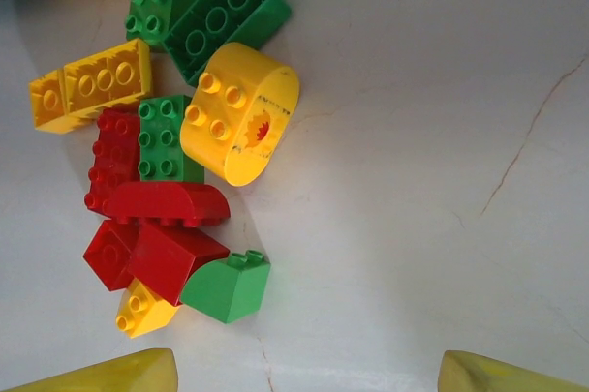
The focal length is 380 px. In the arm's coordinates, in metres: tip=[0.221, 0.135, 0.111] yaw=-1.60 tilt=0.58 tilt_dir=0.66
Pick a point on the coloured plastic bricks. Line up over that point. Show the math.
Coloured plastic bricks: at (164, 203)
Going straight down, the gripper lands at: (386, 294)
Offset right in the picture ~ -0.109 m
Offset up in the picture ~ 0.045 m
Picture right, in the arm's axes = (cos(yaw), sin(yaw)) = (cos(-1.60), sin(-1.60)) = (-0.029, -1.000)
Picture up, in the arm's axes = (-sin(yaw), cos(yaw)) = (1.000, -0.029)
Move = offset right * picture right + offset up * picture up = -0.109 * (-0.029, -1.000) + 0.045 * (1.000, -0.029) = (0.048, 0.108) m
Goal = tip + move = (0.221, 0.135) + (0.048, 0.108) = (0.269, 0.243) m
Distance to move = sqrt(0.048**2 + 0.108**2) = 0.118 m
Lined up already (within 0.02 m)? 0.118 >= 0.02, so no
